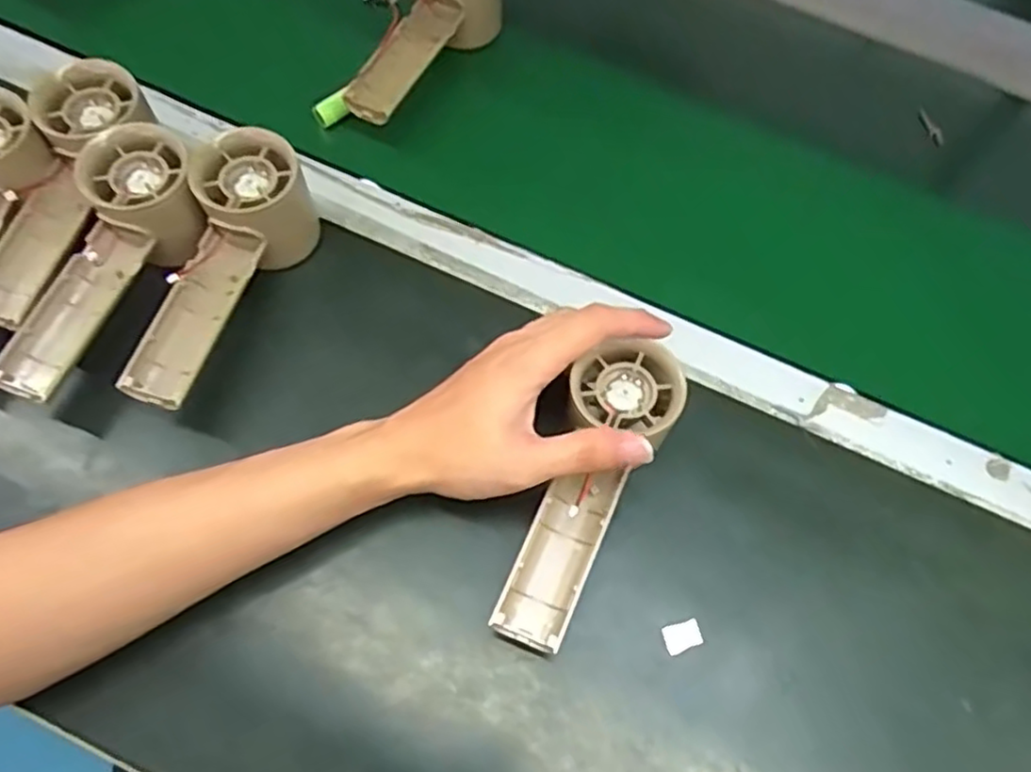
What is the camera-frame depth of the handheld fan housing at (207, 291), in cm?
37.9
